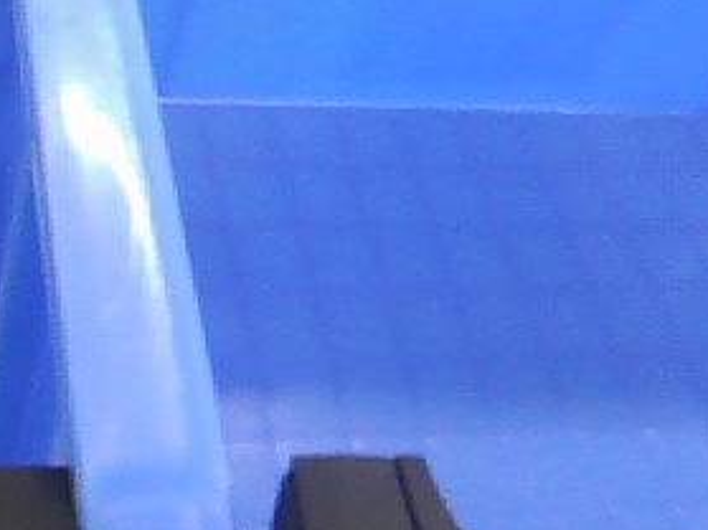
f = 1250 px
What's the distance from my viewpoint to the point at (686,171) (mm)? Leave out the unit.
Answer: 412
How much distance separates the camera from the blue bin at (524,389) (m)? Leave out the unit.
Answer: 0.363
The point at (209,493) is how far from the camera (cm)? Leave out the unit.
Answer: 11.4
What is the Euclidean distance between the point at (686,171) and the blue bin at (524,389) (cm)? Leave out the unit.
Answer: 9.8
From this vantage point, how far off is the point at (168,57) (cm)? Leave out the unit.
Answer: 36.4
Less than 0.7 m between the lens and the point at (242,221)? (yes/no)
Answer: Yes
